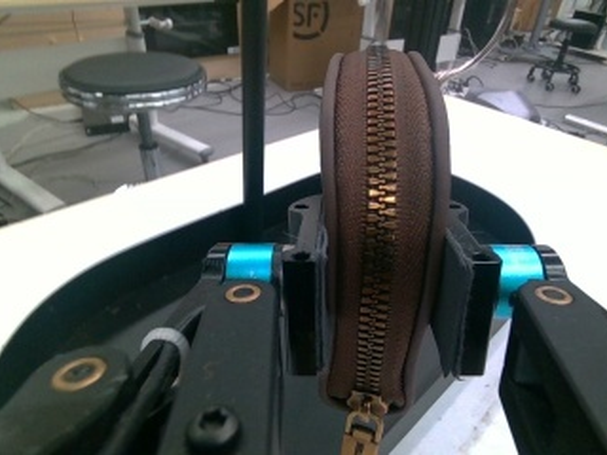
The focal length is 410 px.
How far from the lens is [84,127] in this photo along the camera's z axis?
1872 millimetres

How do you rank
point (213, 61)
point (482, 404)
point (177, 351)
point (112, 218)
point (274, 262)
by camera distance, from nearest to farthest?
point (177, 351) → point (274, 262) → point (482, 404) → point (112, 218) → point (213, 61)

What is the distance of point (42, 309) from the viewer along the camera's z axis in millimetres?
187

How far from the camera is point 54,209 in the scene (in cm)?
130.5

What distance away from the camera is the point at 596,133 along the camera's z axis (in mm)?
2193

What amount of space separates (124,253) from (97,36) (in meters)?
1.756

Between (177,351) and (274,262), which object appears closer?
(177,351)

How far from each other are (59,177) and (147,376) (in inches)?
69.49

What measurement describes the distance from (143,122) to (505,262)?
44.16 inches

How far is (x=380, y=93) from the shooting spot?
8.5 cm

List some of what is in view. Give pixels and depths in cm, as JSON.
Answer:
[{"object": "black oval tray", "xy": [126, 294], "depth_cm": 22.7}, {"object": "brown zipped pouch", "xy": [382, 218], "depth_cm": 8.1}]

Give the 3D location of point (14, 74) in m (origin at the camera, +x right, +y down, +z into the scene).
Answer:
(-0.933, -0.496, 1.410)

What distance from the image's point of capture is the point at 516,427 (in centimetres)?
7.1

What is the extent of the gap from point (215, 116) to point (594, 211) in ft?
6.457

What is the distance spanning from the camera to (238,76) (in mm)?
2576

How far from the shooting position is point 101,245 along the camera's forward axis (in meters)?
0.282

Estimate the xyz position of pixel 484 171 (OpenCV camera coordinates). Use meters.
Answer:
(0.173, -0.053, 0.378)

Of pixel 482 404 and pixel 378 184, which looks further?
pixel 482 404
